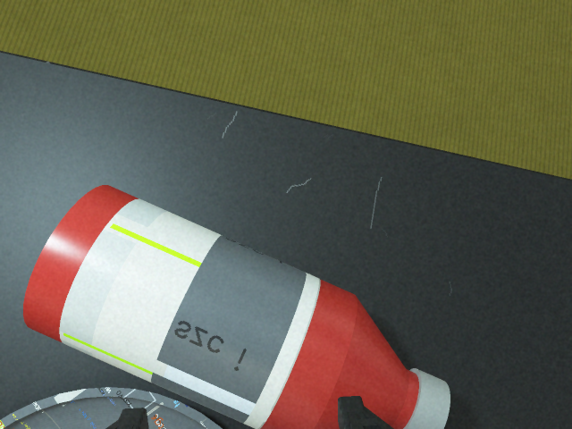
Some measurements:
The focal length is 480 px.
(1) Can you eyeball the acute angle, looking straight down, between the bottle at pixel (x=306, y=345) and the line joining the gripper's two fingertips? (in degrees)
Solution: 26°.
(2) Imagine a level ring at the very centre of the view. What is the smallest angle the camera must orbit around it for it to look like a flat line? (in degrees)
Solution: 76°.
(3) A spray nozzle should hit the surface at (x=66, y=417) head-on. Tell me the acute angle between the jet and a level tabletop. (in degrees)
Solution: 68°.
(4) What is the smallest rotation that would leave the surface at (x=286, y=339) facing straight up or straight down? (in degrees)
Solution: 6°.
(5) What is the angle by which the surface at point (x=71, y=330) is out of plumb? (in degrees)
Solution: 42°.
